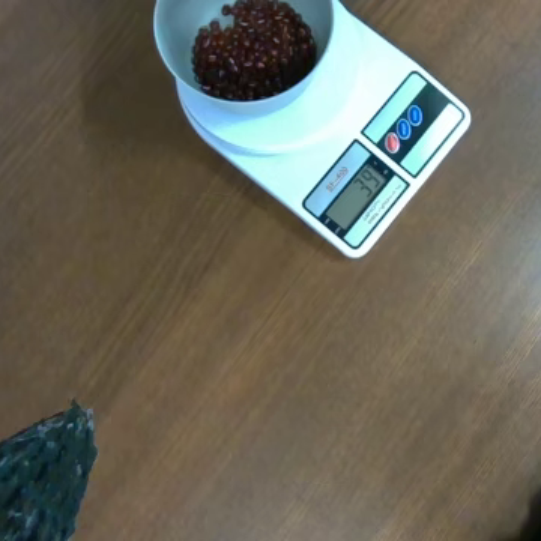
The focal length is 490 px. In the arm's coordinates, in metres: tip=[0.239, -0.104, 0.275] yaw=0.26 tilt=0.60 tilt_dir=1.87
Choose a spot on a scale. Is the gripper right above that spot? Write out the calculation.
Scale: pixel (343, 152)
Going straight down, the gripper lands at: (336, 365)
Gap right in the picture ≈ 0.004 m
Gap up in the picture ≈ 0.162 m
Picture right, in the arm's axes = (cos(yaw), sin(yaw)) = (cos(0.26), sin(0.26)) = (0.966, 0.257)
Picture up, in the arm's axes = (-sin(yaw), cos(yaw)) = (-0.257, 0.966)
Move = gap right · picture right + gap up · picture up = 0.004 · (0.966, 0.257) + 0.162 · (-0.257, 0.966) = (-0.038, 0.158) m
New position = tip + move = (0.239, -0.104) + (-0.038, 0.158) = (0.201, 0.054) m
Distance to move = √((-0.038)² + 0.158²) = 0.163 m
Lined up (within 0.02 m)? 0.163 ≥ 0.02, so no
